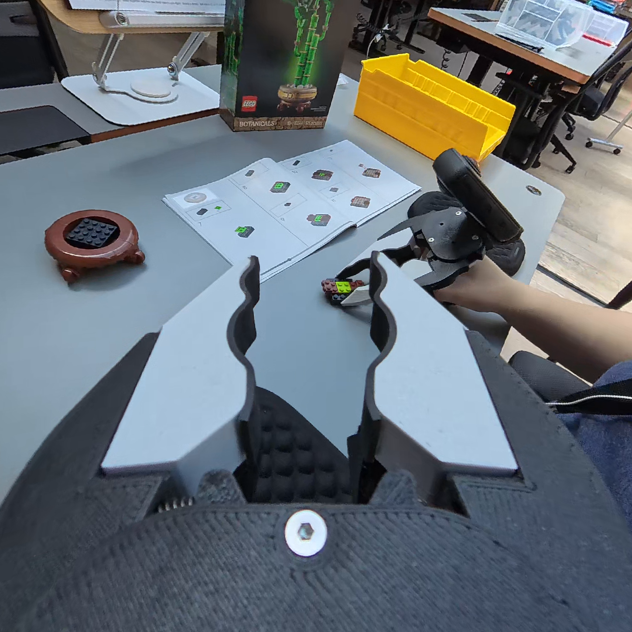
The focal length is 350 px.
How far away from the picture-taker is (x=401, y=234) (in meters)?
0.39

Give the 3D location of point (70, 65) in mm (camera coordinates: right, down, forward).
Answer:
(-1531, -1572, 2067)

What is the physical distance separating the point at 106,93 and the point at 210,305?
63.8 cm

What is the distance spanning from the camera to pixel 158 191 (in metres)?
0.44

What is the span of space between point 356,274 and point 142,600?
1.235 ft

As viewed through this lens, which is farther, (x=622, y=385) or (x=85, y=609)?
(x=622, y=385)

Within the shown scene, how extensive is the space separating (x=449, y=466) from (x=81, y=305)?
13.83 inches

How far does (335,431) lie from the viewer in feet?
1.02

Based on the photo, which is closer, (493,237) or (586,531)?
(586,531)

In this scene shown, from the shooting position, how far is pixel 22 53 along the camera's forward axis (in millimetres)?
1028

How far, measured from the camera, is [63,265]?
326mm

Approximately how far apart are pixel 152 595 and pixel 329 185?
0.55m

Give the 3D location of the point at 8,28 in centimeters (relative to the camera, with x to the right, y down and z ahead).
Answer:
(-90.8, -85.4, 97.2)

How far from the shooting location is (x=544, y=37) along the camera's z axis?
5.275 feet

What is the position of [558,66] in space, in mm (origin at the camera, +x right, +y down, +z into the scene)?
(995, -1029, 1355)

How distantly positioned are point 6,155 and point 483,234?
558 millimetres

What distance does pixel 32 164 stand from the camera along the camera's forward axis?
16.16 inches

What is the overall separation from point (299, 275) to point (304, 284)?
0.047ft

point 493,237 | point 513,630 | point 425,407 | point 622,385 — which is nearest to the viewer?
point 513,630

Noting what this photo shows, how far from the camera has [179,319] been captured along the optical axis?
9.8 centimetres

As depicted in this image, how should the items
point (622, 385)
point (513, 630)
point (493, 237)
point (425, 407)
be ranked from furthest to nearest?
point (493, 237) → point (622, 385) → point (425, 407) → point (513, 630)

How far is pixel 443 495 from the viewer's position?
0.07 meters

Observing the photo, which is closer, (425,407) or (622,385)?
(425,407)
